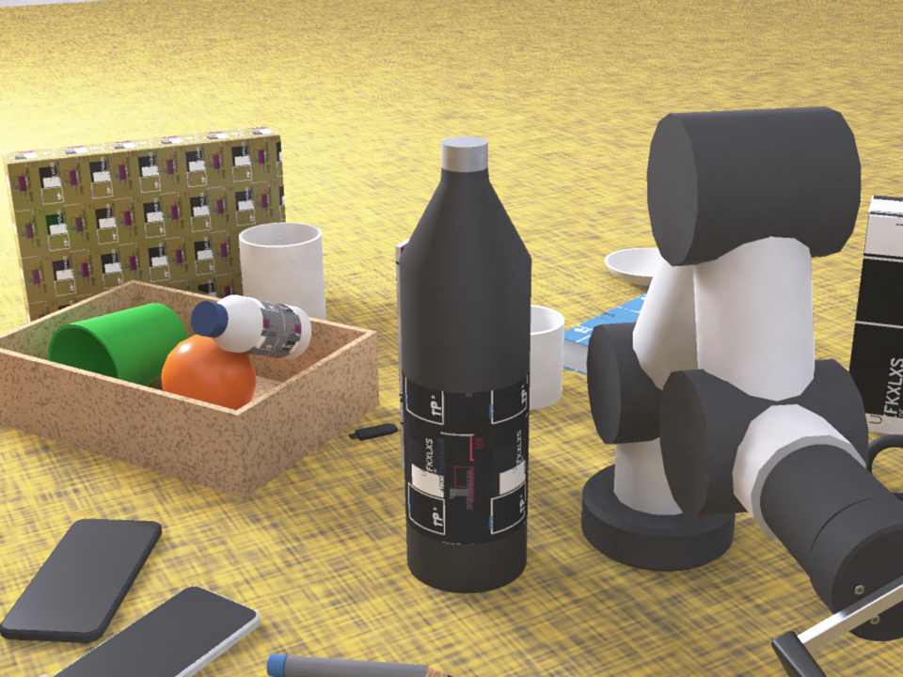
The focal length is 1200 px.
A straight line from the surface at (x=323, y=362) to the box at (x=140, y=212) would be 37.5 centimeters long.
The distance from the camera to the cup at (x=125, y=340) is 108.4 centimeters.
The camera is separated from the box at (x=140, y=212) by 129.2 centimeters.
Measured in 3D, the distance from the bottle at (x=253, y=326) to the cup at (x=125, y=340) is 14.1 centimeters.
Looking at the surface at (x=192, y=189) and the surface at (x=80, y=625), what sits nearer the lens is the surface at (x=80, y=625).
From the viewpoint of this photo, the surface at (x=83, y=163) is 124.9 centimeters away.
